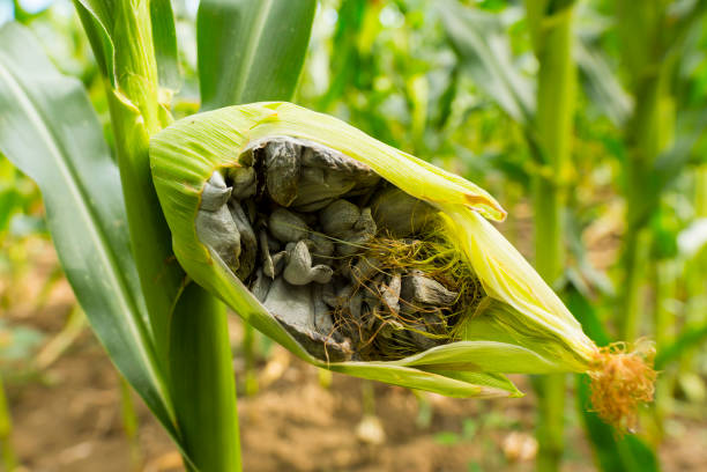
What's the camera depth reading for the dried silk tuft? (Unit: inches) Answer in JSON.
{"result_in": 10.7}
So which is further, the open husk or the spot at pixel (6, 97)? Answer in JSON.
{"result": "spot at pixel (6, 97)"}
From where this photo was taken, how far away is the gray mushroom-like growth? (Unit: inches) Answer in JSON.
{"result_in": 11.0}
Give me the difference in range between the spot at pixel (168, 341) and the spot at pixel (392, 307), the first being farther. (Unit: inches) Answer in JSON.
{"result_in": 1.7}
What's the distance from my viewpoint to the spot at pixel (496, 312)? (Unit: inches) Answer in JSON.
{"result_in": 11.2}
I'd like to know the distance between the spot at pixel (496, 312) and the open husk located at (369, 245). (Unit: inches) Answer in JSON.
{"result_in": 2.6}
